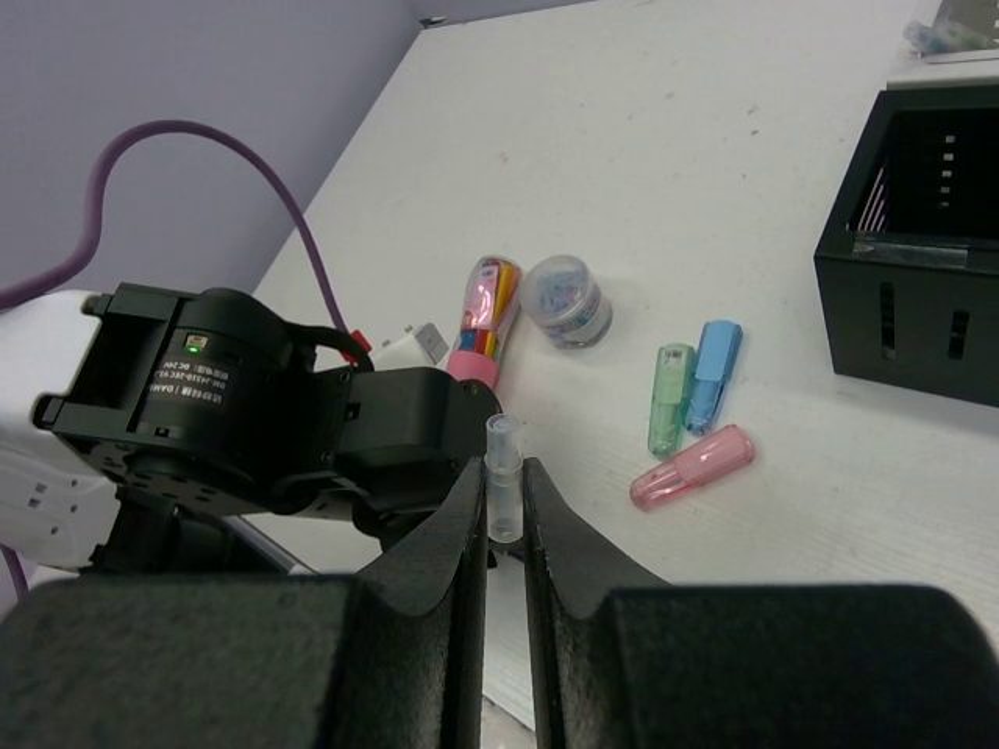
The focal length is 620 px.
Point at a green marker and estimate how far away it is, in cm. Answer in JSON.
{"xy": [675, 362], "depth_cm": 44.3}
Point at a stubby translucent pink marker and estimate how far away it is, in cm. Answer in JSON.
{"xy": [723, 451], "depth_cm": 39.7}
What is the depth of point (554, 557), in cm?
8.7
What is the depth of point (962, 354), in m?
0.313
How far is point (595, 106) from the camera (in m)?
0.631
